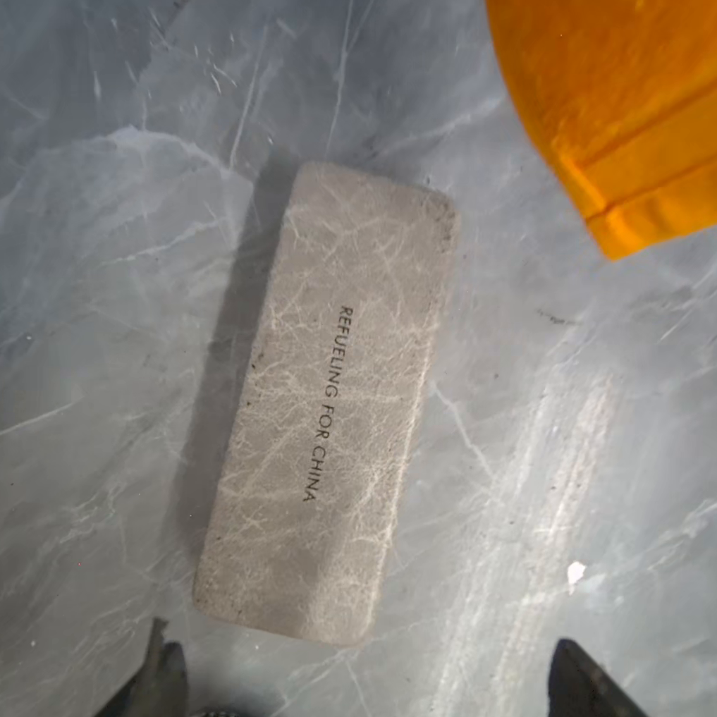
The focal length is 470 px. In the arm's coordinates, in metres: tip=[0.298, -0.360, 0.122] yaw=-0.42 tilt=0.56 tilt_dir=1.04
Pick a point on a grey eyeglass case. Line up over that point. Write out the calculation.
Grey eyeglass case: at (332, 401)
Spot straight below the gripper: (360, 570)
Offset right in the image ~ -0.010 m
Offset up in the image ~ 0.056 m
Image right, in the arm's axes = (cos(yaw), sin(yaw)) = (cos(-0.42), sin(-0.42)) = (0.913, -0.408)
Image up, in the arm's axes = (-sin(yaw), cos(yaw)) = (0.408, 0.913)
Move = offset right * image right + offset up * image up = -0.010 * (0.913, -0.408) + 0.056 * (0.408, 0.913) = (0.014, 0.055) m
Target = tip + move = (0.298, -0.360) + (0.014, 0.055) = (0.312, -0.305) m
Distance to move = sqrt(0.014**2 + 0.055**2) = 0.057 m
Lined up before the move (within 0.02 m)? 0.057 >= 0.02, so no
